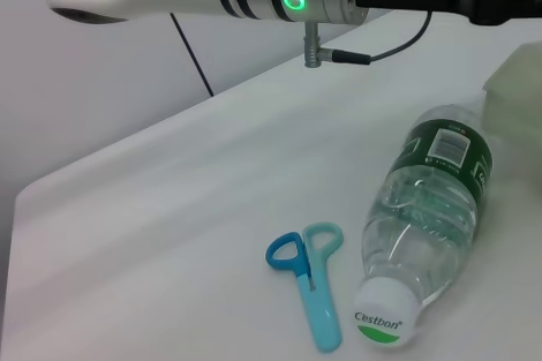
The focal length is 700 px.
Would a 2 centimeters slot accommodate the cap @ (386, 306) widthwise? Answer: nope
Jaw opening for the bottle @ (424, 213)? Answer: Around 5.8 centimeters across.
